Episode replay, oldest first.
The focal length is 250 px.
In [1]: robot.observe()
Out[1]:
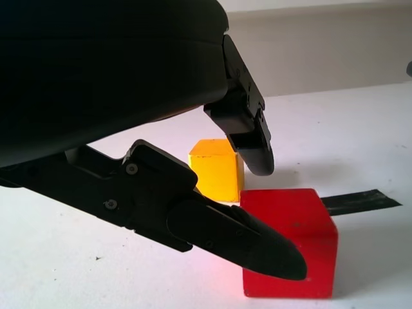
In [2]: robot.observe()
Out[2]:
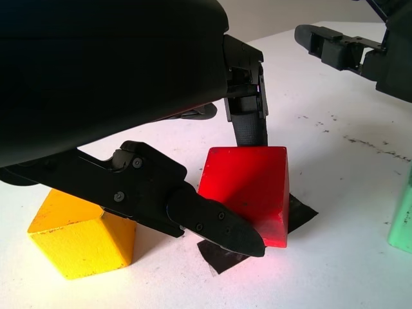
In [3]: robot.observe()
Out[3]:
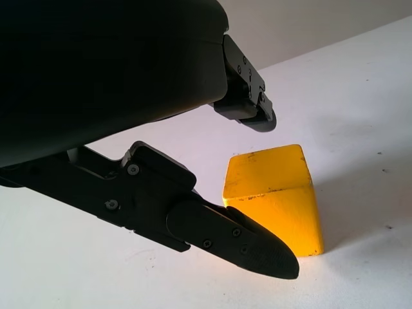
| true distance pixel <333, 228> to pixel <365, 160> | 7.3 cm. |
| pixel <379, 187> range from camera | 17.7 cm. |
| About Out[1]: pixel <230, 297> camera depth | 15.5 cm. |
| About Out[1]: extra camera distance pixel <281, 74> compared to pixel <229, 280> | 43.7 cm. |
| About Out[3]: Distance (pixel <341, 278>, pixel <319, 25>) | 45.6 cm. |
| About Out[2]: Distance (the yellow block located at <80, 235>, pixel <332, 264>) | 15.4 cm. |
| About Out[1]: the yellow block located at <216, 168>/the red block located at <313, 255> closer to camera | The red block. |
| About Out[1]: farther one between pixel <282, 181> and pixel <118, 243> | Pixel <282, 181>. |
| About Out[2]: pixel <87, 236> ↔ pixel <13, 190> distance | 18.9 cm. |
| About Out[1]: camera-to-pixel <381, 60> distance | 61.9 cm. |
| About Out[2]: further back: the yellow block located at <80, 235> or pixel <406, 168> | Pixel <406, 168>. |
